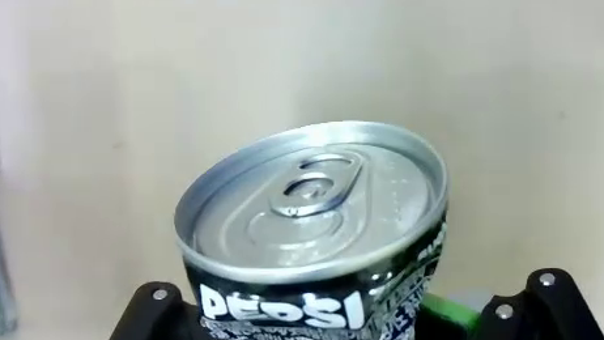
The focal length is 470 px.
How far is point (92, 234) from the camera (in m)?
0.184
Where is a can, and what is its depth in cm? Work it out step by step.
Location: (311, 234)
Edge pixels: (184, 262), (436, 262)
Span in pixels = 436 − 184 = 252 px
True span ≈ 5.0 cm
Depth = focal length × true span / span in pixels = 470 × 5.0 / 252 = 9.3 cm
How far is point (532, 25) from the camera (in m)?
0.171
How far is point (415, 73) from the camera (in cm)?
17.4
